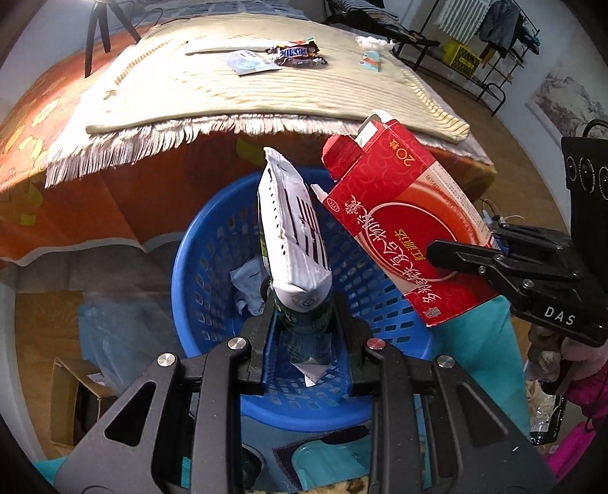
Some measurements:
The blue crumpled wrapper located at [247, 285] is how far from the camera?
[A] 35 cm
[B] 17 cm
[A] 35 cm
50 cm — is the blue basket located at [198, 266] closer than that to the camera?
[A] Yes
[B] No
[A] Yes
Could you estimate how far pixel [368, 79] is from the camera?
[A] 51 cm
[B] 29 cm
[B] 29 cm
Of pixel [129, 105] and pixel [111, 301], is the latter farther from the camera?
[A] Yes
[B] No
[A] Yes
